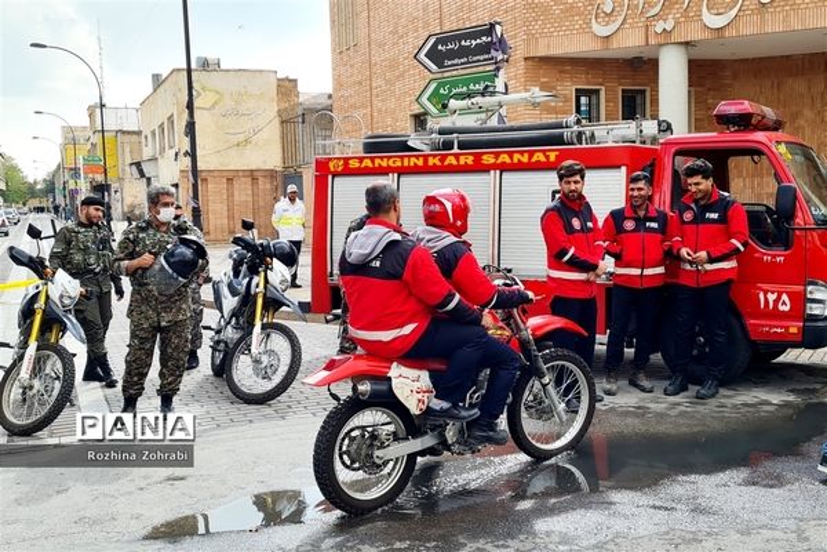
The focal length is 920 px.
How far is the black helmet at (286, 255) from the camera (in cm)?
844.5
